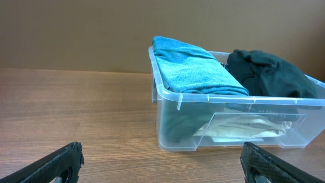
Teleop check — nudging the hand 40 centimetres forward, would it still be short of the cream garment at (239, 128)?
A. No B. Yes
A
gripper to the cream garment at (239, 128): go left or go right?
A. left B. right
B
